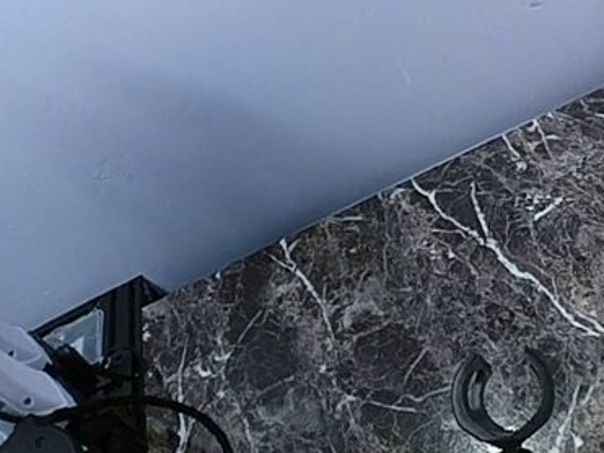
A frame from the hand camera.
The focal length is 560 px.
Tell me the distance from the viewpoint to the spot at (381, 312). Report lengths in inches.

approx. 20.1 inches

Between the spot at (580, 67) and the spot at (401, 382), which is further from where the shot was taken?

the spot at (580, 67)

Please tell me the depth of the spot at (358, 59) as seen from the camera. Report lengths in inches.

approx. 22.8 inches

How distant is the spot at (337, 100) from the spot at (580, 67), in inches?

approx. 12.7 inches

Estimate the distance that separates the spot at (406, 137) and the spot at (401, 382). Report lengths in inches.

approx. 12.3 inches

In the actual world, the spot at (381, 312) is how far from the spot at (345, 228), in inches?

approx. 4.9 inches

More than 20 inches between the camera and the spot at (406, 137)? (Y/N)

Y

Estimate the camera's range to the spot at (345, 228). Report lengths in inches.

approx. 23.8 inches

